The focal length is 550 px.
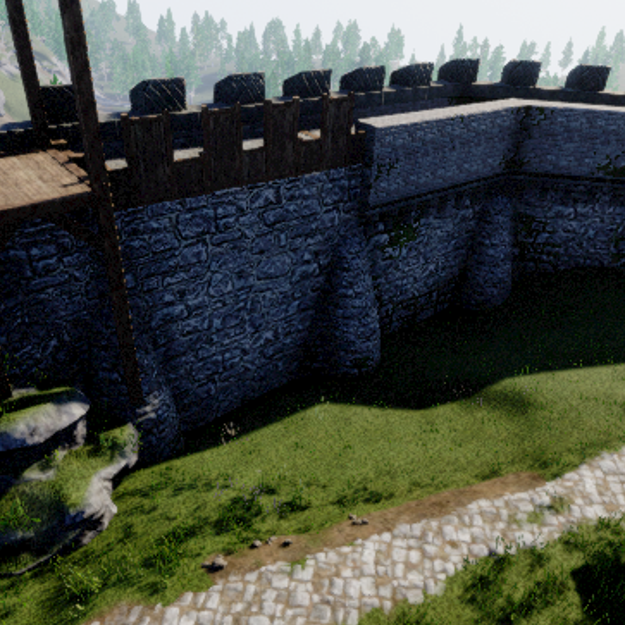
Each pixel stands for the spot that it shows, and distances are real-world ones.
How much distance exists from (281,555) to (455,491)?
5127 mm

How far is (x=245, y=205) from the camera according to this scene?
52.9 feet

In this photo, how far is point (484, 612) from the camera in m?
10.7

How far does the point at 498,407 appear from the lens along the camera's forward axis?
18.0 metres

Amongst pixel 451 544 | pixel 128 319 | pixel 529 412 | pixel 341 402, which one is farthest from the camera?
pixel 341 402

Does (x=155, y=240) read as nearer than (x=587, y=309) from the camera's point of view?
Yes

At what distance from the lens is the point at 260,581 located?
36.7 ft

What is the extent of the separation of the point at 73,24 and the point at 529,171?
1834cm

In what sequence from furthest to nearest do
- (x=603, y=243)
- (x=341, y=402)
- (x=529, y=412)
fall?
1. (x=603, y=243)
2. (x=341, y=402)
3. (x=529, y=412)

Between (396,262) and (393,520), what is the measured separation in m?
11.4

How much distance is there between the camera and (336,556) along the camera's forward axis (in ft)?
38.6

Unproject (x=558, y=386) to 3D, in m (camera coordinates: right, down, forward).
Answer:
(8.17, 2.48, 18.13)

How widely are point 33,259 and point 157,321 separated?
388 cm

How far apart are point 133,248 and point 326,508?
8.36m

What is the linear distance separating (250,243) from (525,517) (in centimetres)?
1060

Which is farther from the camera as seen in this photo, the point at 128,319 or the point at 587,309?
the point at 587,309

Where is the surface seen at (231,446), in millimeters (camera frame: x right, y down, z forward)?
(-2496, 4160, 16869)

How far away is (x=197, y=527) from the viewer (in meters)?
13.1

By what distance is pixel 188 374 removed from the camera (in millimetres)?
17560

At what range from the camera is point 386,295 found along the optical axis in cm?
2235

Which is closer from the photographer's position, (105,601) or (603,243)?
(105,601)

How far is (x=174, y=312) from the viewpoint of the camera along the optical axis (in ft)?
53.1

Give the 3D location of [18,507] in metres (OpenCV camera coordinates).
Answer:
(-6.71, 4.45, 12.46)
